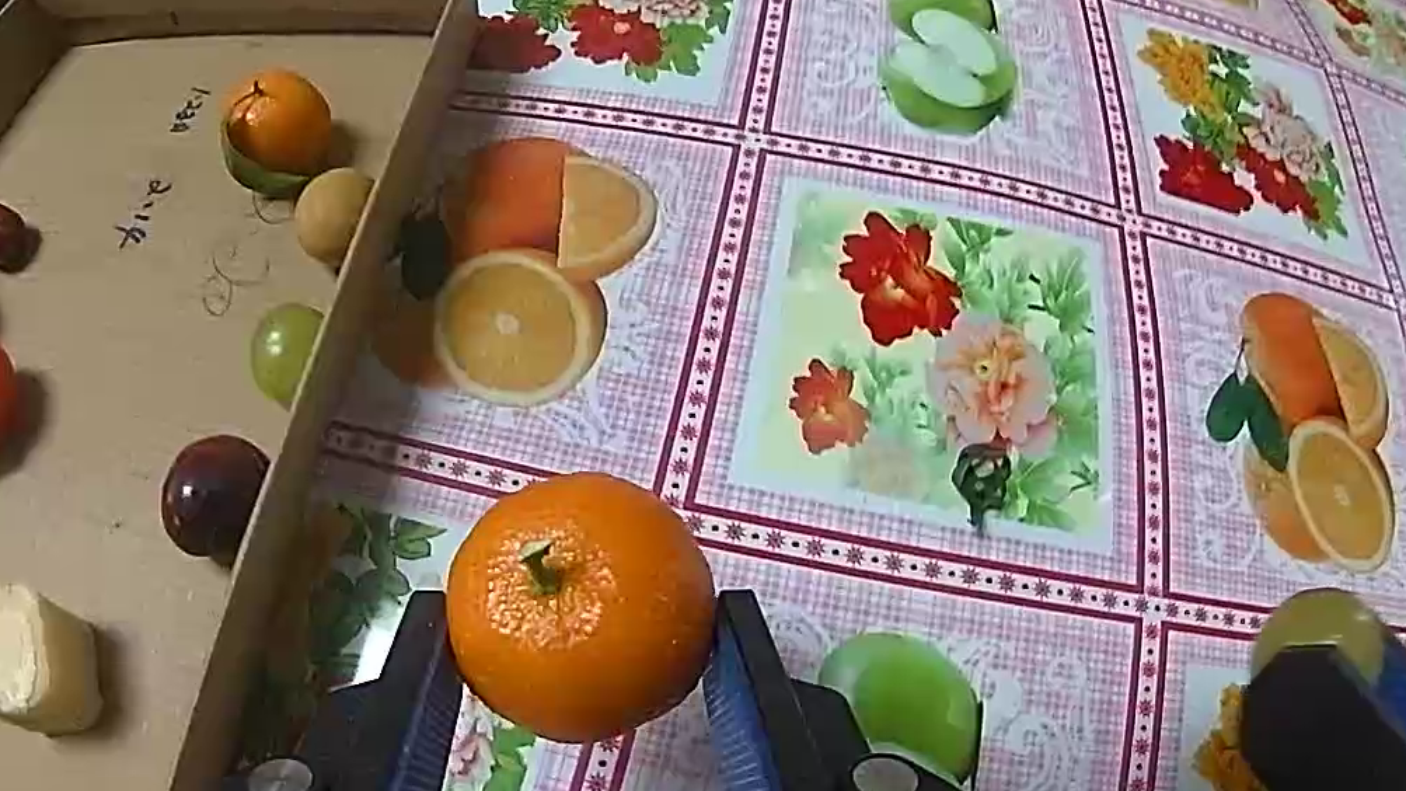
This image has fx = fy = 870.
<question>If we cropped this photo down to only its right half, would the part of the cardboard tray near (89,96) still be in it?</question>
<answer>no</answer>
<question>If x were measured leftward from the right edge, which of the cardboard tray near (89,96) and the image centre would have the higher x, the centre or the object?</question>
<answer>the object</answer>
